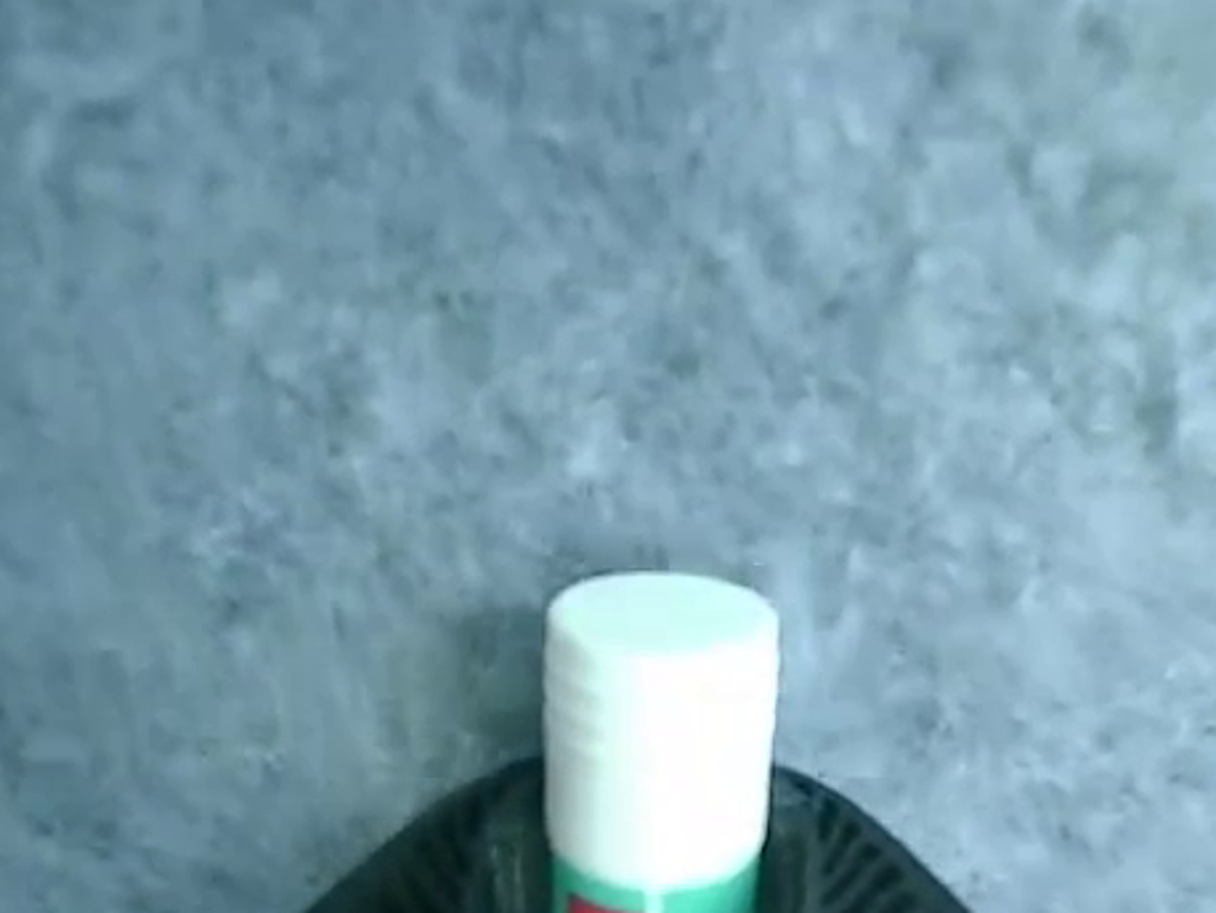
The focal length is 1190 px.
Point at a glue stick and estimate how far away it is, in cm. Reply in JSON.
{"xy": [659, 659], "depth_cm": 10.1}
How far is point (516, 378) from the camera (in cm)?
11.4
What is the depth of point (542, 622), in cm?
12.2
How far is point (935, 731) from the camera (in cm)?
12.7
